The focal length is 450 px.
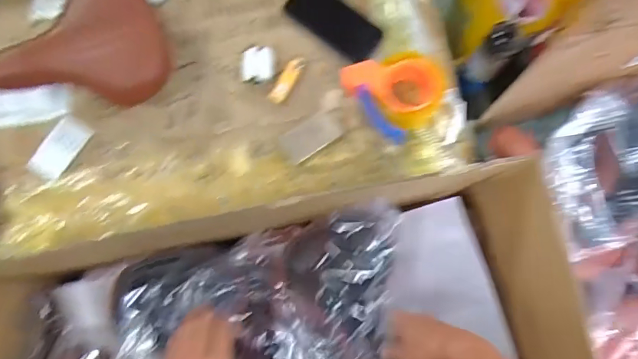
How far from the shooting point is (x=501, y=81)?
2.380 feet

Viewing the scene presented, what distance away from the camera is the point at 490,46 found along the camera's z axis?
68.1 cm

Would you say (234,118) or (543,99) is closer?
(543,99)

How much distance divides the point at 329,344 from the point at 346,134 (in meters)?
0.311

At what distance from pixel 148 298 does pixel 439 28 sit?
623 mm

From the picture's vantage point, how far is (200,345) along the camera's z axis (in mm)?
588

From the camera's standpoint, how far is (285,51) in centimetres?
72.2

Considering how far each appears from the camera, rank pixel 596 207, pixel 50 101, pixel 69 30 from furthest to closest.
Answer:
pixel 50 101 > pixel 69 30 > pixel 596 207

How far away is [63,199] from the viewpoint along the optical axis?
700 mm

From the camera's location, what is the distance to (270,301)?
0.685 meters

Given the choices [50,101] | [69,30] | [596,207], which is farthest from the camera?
[50,101]

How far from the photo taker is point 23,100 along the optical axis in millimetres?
726

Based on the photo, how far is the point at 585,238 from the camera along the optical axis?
1.982 ft

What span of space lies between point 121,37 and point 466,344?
0.635 m

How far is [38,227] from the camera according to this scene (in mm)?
670

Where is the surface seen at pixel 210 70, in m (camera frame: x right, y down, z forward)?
(-0.178, -0.180, 0.735)

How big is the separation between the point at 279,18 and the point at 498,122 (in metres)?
0.386

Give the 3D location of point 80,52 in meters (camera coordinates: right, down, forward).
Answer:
(-0.350, -0.186, 0.656)

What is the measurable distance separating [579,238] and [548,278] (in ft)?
0.249

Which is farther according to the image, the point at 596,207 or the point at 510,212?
the point at 510,212

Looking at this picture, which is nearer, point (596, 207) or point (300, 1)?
point (596, 207)

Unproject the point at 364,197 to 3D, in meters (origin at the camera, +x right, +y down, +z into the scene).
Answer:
(0.064, 0.025, 0.624)

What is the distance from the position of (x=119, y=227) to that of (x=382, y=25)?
1.711 feet
